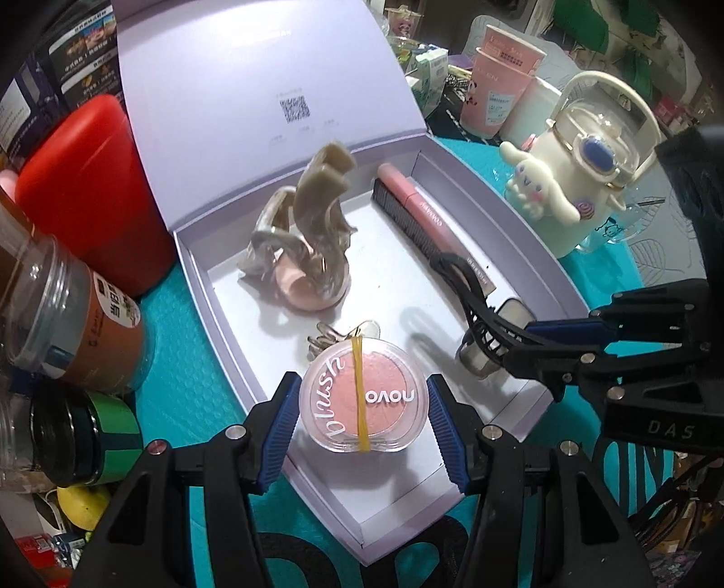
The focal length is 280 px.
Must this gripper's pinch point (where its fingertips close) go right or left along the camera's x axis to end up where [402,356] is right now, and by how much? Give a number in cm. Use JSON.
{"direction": "right", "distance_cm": 1.9}

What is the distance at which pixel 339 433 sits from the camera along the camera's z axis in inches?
4.14

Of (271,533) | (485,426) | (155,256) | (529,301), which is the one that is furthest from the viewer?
(529,301)

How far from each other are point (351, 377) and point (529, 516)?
0.202 m

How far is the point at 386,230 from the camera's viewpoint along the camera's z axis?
0.226 m

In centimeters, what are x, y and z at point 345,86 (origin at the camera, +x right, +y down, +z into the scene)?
(-1.2, -16.9, 16.5)

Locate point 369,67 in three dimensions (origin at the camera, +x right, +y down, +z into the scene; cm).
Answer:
(0.7, -19.8, 16.8)

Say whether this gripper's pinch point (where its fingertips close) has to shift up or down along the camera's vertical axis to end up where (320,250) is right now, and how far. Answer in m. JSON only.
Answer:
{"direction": "up", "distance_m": 0.064}

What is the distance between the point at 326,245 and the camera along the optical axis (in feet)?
0.456

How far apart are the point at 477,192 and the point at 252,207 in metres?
0.177

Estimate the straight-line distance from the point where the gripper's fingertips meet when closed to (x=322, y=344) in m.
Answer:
0.049

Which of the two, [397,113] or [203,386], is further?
[397,113]

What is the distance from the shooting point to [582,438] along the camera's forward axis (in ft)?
0.568

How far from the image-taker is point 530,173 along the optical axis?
0.566 feet

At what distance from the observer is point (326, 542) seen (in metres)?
0.135

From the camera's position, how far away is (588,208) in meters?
0.152

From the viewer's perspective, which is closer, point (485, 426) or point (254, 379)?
point (485, 426)

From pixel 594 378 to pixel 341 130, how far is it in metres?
0.214

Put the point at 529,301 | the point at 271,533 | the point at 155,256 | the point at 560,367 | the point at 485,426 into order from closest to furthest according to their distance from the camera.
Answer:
the point at 485,426 < the point at 560,367 < the point at 271,533 < the point at 155,256 < the point at 529,301

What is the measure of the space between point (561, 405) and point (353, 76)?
0.326 meters

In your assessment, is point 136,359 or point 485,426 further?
point 136,359

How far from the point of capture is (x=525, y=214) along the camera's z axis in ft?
0.639

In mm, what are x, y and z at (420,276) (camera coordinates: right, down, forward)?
(47, -23, 213)

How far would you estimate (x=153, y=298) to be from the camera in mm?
186

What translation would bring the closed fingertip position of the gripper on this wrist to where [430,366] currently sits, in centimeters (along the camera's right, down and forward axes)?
(4.9, 0.7, 5.7)

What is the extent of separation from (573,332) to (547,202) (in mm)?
111

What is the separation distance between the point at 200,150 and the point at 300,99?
0.259 feet
